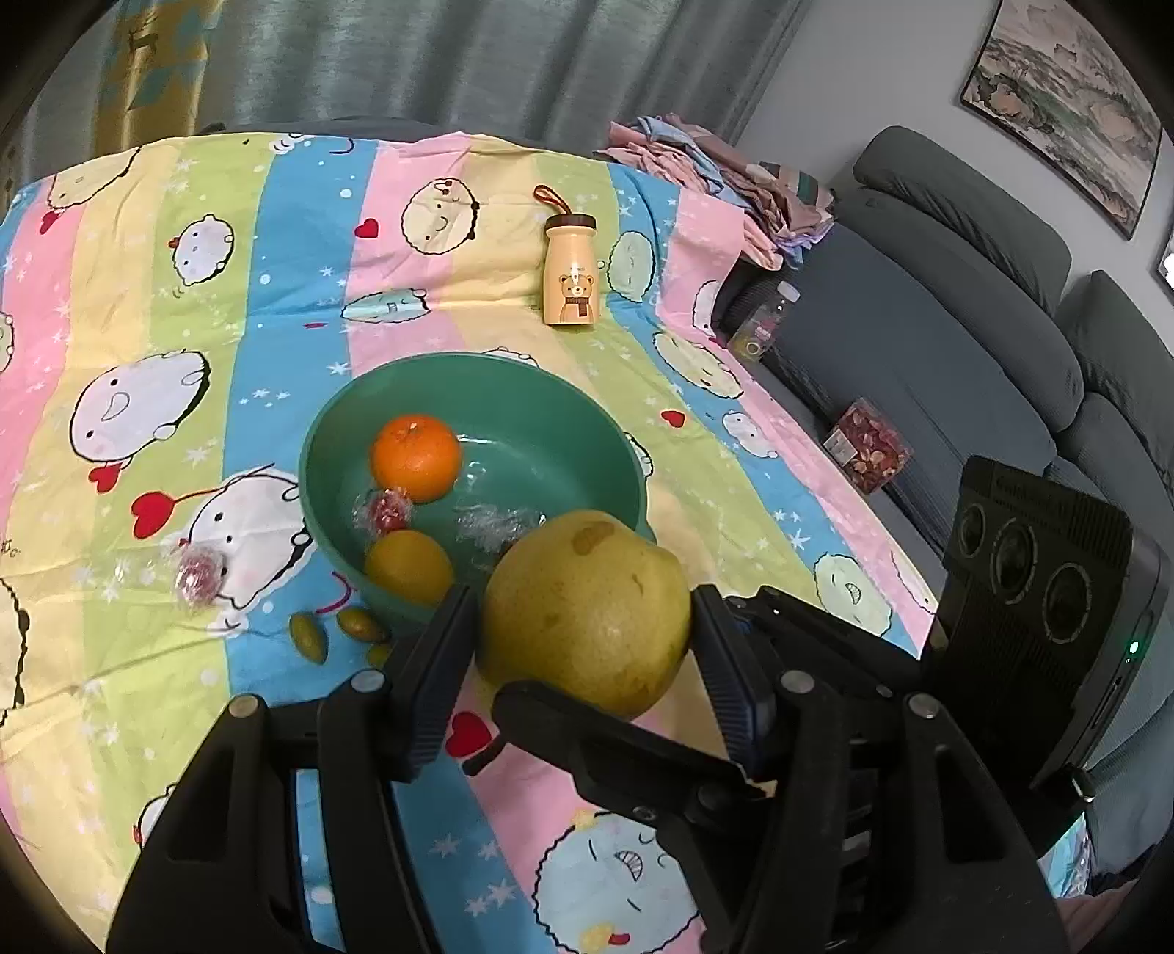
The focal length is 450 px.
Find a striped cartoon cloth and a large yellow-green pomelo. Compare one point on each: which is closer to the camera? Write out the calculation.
Striped cartoon cloth: at (243, 243), depth ≈ 31.4 cm
Large yellow-green pomelo: at (588, 610), depth ≈ 9.6 cm
Compare the depths: 9.6 < 31.4
Answer: large yellow-green pomelo
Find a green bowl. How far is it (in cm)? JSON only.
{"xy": [470, 368], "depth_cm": 31.2}
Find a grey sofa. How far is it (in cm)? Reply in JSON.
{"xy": [954, 331], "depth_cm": 59.8}
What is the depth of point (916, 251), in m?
0.636
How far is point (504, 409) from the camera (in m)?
0.335
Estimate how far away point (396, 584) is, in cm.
21.5
